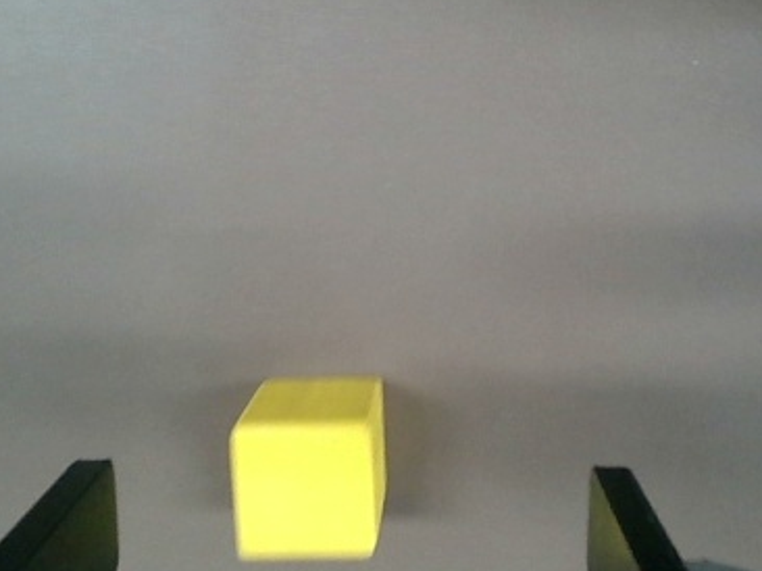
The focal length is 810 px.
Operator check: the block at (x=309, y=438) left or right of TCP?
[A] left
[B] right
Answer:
A
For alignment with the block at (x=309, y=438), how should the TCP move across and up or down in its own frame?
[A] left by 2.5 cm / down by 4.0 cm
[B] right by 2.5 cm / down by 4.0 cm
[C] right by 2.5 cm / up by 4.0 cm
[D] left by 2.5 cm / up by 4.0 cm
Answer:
A
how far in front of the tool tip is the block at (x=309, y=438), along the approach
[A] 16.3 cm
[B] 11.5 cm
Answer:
B
